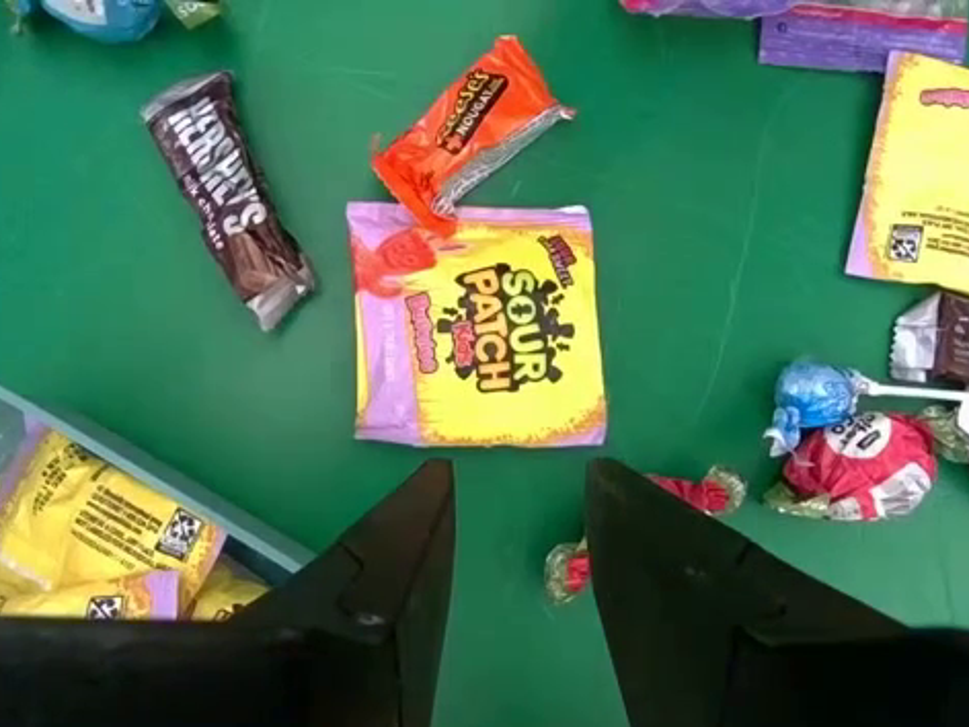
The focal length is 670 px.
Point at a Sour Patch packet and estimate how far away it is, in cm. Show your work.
Location: (477, 307)
Opposite edges: (358, 325), (596, 325)
Size in pixels = 596 - 358 = 238 px
Real size ≈ 7.4 cm
Distance from the camera = focal length · real size / size in pixels = 670 · 7.4 / 238 = 20.8 cm
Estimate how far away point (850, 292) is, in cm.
22.7
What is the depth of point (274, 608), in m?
0.06
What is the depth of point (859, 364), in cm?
22.6
